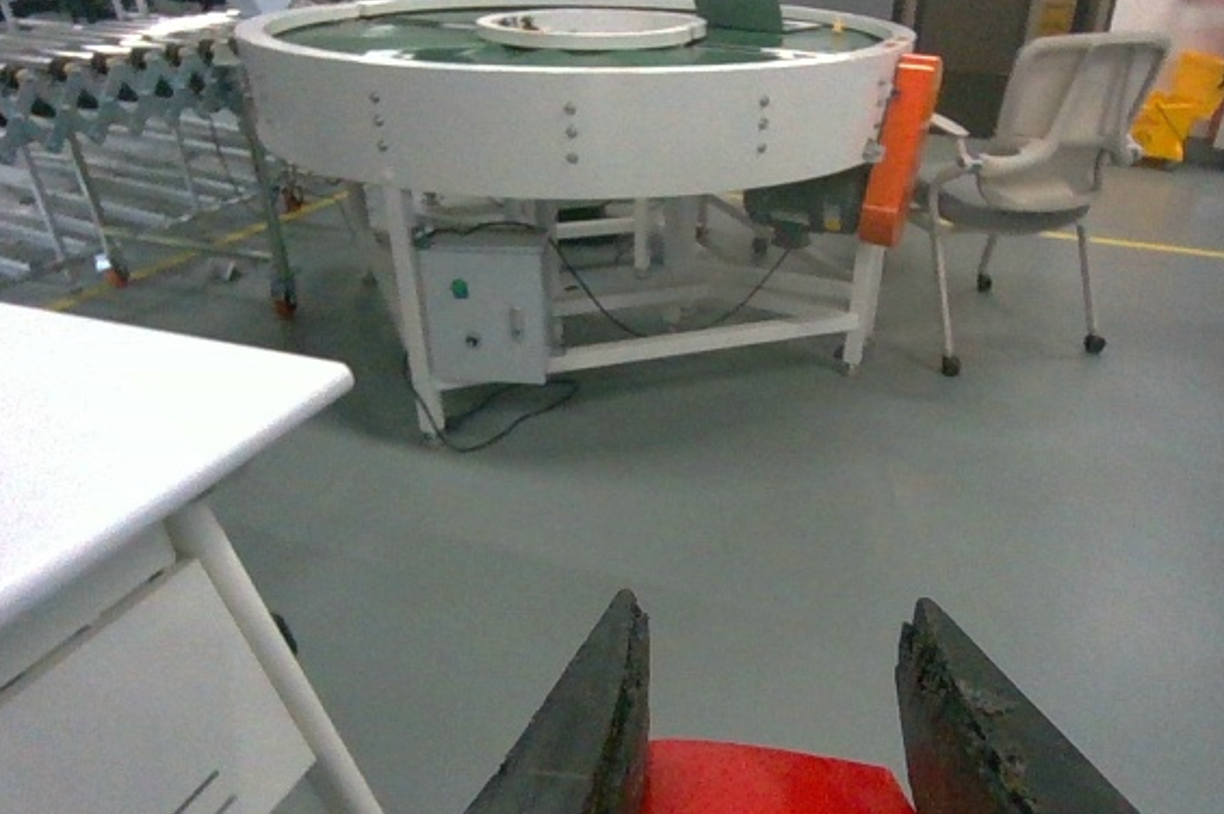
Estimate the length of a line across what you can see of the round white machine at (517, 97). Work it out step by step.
Actual size ≈ 135.6 cm
Edges: (254, 97), (887, 97)
Size in pixels = 887 − 254 = 633 px
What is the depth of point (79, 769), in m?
0.67
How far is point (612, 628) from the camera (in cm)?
9.0
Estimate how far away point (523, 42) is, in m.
2.09
